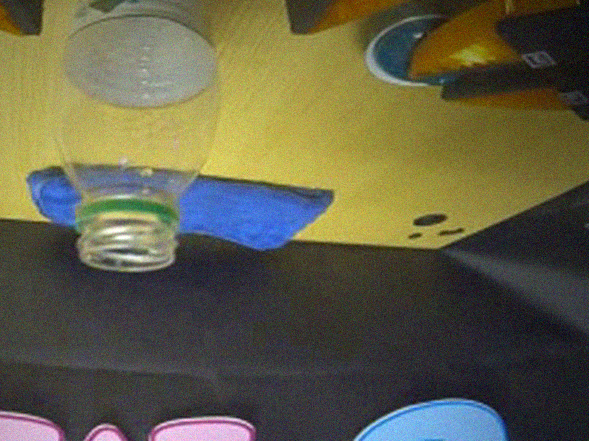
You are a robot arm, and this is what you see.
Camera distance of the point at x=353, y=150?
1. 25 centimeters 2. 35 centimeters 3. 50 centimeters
3

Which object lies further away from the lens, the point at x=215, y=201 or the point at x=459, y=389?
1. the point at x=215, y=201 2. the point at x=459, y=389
2

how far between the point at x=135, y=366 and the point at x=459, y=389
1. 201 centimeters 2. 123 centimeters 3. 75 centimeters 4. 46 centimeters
4

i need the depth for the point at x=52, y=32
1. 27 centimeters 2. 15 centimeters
1

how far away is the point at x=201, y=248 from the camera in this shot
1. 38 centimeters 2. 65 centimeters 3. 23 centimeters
2

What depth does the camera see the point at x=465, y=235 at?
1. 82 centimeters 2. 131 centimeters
1

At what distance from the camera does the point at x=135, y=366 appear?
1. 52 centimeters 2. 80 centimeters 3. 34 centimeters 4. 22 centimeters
1

